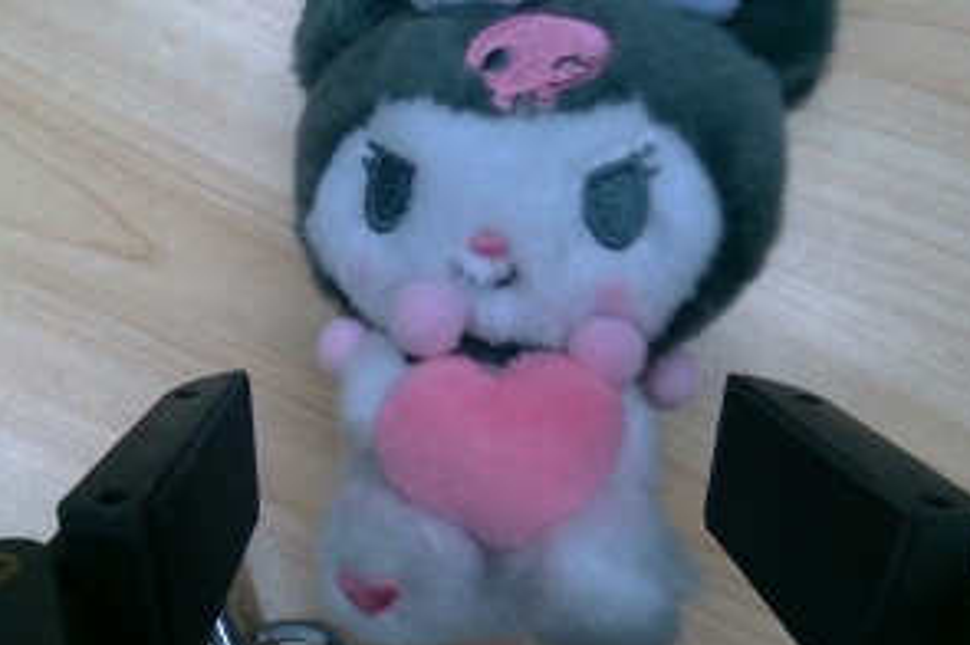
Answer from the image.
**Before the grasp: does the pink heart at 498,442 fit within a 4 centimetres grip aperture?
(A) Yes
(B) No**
(A)

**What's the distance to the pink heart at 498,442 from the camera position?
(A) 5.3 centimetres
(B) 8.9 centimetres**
(B)

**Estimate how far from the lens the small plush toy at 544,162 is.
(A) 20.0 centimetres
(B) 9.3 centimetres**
(B)

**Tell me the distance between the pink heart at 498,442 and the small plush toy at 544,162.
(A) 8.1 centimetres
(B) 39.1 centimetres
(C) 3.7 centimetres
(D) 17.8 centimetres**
(C)

